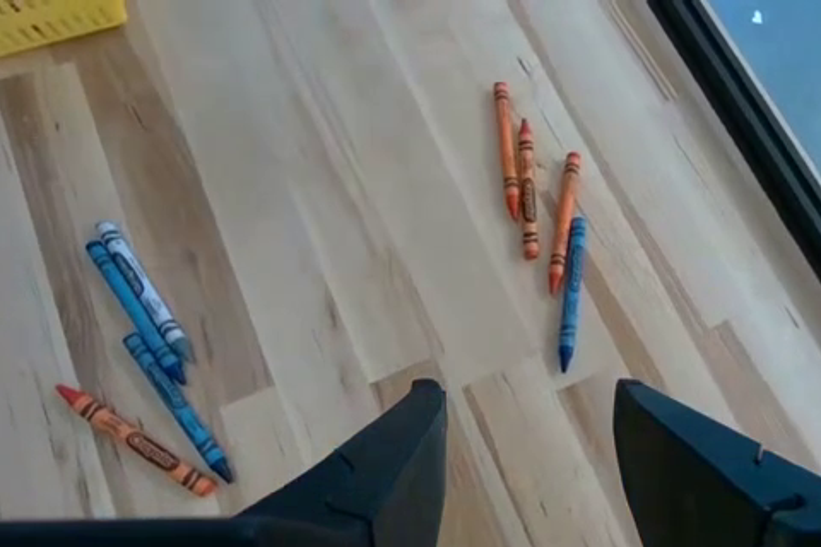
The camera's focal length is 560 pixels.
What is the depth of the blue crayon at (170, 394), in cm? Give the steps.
Real span ≈ 9.2 cm
Edge pixels: (128, 335), (232, 481)
Apparent span = √((232 − 128)² + (481 − 335)²) = 179 px
Distance from the camera = focal length × real span ÷ apparent span = 560 × 9.2 ÷ 179 = 28.8 cm
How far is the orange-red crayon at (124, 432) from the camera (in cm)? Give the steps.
Real span ≈ 9.3 cm
Edge pixels: (57, 387), (212, 491)
Apparent span = √((212 − 57)² + (491 − 387)²) = 187 px
Distance from the camera = focal length × real span ÷ apparent span = 560 × 9.3 ÷ 187 = 27.9 cm
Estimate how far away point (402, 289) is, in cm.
31.0
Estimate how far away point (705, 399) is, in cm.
31.3
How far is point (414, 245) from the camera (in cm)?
31.8
